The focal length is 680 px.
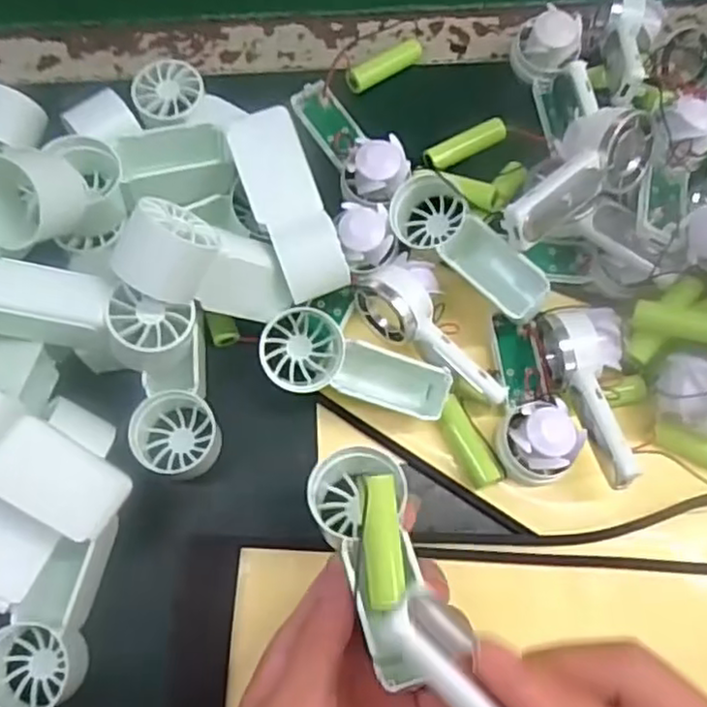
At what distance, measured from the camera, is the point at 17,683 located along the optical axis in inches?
12.60

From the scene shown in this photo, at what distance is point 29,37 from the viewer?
0.430 metres

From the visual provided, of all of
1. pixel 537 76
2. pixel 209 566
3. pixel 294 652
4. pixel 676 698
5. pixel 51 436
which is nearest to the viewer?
pixel 676 698

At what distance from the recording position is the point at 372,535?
264mm

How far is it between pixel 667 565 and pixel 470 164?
0.246 metres

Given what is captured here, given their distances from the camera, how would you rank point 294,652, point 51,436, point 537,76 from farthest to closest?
point 537,76 → point 51,436 → point 294,652

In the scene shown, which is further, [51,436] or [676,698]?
[51,436]

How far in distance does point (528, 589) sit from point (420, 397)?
110 mm

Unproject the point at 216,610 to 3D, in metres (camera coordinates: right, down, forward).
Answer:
(-0.067, 0.125, 0.332)

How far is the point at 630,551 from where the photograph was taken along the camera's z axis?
0.341m

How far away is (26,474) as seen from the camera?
11.10 inches

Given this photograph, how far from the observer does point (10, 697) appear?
31.5 centimetres

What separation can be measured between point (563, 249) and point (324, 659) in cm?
25.0

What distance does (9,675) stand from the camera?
1.050ft

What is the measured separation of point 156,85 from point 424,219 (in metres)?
0.167

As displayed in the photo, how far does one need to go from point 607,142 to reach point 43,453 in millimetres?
291

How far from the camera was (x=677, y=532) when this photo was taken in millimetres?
342

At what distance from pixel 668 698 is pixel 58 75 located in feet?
1.466

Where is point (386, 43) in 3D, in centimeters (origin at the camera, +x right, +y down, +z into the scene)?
(2.1, -19.7, 43.5)

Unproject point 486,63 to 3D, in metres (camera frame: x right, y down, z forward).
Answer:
(0.084, -0.183, 0.431)

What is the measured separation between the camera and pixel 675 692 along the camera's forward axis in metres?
0.206

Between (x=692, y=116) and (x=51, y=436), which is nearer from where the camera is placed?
(x=51, y=436)

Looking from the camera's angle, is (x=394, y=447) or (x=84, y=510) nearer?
(x=84, y=510)
